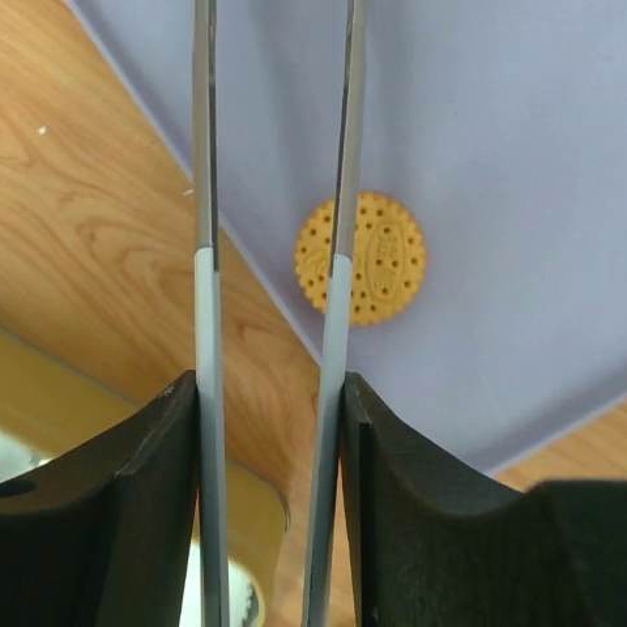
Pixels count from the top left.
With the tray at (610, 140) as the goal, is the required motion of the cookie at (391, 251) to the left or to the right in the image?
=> right
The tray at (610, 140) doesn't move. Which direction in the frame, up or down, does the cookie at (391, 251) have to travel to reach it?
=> up
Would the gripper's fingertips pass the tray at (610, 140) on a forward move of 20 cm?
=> yes
